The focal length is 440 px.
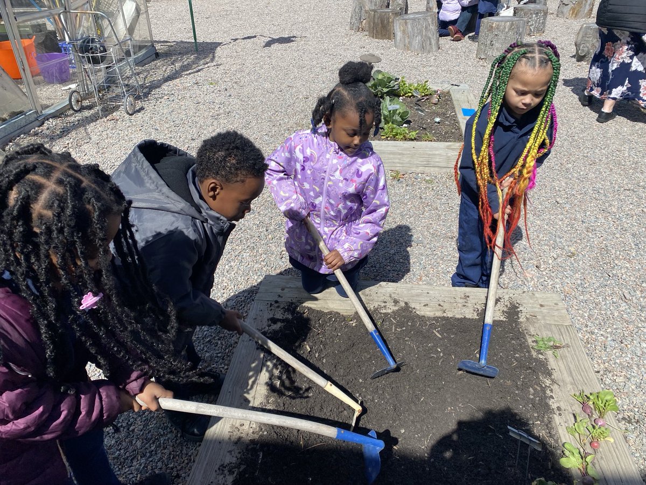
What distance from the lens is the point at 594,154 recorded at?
17.1 ft

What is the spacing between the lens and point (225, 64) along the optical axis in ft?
28.3

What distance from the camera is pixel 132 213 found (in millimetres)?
1724

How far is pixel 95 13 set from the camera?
6.28 m

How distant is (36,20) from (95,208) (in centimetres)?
691

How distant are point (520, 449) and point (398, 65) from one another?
7.46 m

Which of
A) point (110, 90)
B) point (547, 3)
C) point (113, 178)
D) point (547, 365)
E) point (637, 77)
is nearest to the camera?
point (113, 178)

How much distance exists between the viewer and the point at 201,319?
1.92 metres

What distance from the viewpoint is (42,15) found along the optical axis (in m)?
6.36

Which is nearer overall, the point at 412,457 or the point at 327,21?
the point at 412,457

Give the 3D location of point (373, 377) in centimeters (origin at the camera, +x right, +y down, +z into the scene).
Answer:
(27, 71, 234)

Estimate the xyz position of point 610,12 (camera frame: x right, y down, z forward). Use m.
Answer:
(3.43, -2.74, 5.29)

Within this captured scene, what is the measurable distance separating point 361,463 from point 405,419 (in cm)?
31

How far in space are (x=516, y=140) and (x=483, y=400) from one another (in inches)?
56.4

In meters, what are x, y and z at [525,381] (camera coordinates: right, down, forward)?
(1.04, 0.72, 2.28)

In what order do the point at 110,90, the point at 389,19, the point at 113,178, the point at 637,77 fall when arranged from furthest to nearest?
the point at 389,19, the point at 110,90, the point at 637,77, the point at 113,178

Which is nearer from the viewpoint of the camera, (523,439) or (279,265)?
(523,439)

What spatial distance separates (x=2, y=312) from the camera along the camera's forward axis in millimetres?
1204

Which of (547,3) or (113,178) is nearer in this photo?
(113,178)

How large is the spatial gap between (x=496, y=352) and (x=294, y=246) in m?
1.31

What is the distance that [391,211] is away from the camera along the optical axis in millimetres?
4359

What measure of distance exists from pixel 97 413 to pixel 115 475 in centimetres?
81

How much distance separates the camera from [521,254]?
3.76 metres
